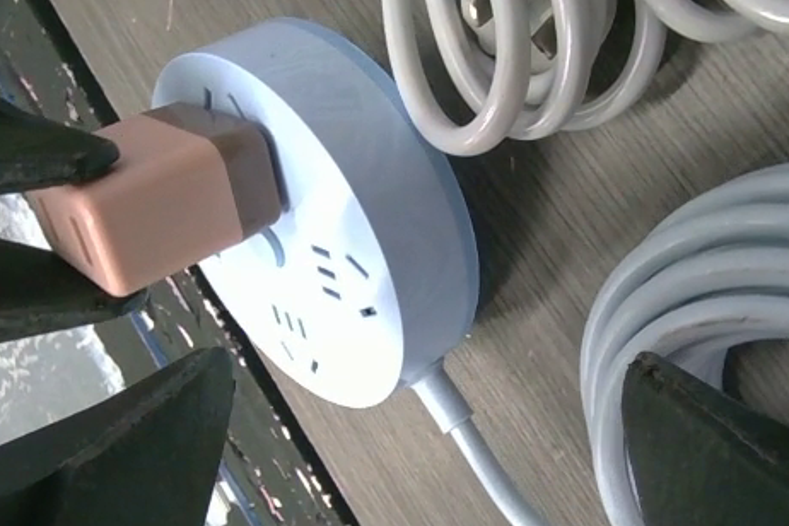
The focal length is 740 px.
1. How far past the fingertips, in the pointing direction, is the brown plug?
3.3 cm
2. Align with the brown plug: left or right?
left
